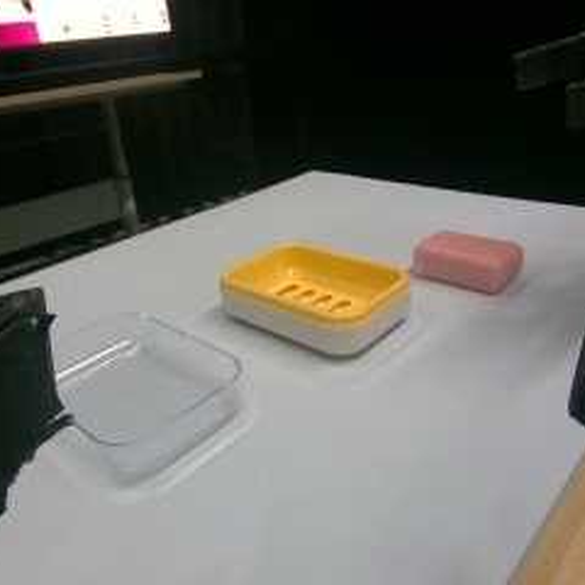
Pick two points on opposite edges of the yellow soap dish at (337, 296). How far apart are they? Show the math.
Real span: about 13.6 cm
Opposite edges: (225, 274), (397, 319)
Span in the image = sqrt((397 - 225)^2 + (319 - 274)^2) = 178 px
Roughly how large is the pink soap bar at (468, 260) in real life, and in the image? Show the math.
Real span: about 8.2 cm
Opposite edges: (415, 250), (518, 271)
Span in the image = sqrt((518 - 415)^2 + (271 - 250)^2) = 105 px
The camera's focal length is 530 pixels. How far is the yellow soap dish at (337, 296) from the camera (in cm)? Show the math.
Depth = focal length * real span / span in the image = 530 * 13.6 / 178 = 40.5 cm
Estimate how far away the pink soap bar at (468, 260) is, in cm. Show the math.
Depth = focal length * real span / span in the image = 530 * 8.2 / 105 = 41.4 cm
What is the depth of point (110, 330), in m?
0.386
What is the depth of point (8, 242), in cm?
187.2
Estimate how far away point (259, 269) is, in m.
0.440
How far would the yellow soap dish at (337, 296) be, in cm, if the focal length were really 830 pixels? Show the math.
Depth = focal length * real span / span in the image = 830 * 13.6 / 178 = 63.4 cm
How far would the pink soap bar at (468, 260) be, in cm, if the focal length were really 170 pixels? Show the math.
Depth = focal length * real span / span in the image = 170 * 8.2 / 105 = 13.3 cm
